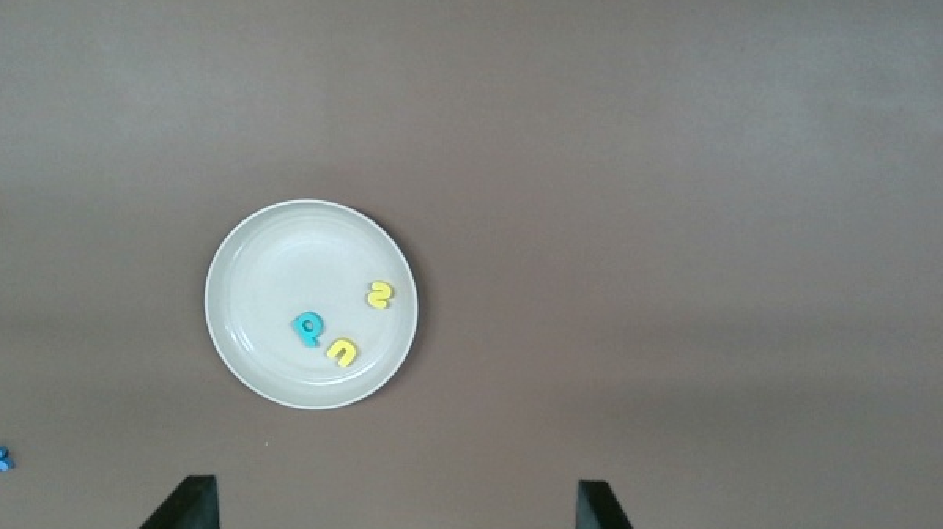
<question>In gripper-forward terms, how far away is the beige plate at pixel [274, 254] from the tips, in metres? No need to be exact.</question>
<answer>0.42 metres in the pointing direction.</answer>
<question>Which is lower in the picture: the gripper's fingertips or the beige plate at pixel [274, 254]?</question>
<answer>The gripper's fingertips are lower in the picture.</answer>
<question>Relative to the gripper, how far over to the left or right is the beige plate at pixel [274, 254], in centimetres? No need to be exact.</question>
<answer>Roughly 14 centimetres to the left for the beige plate at pixel [274, 254].</answer>
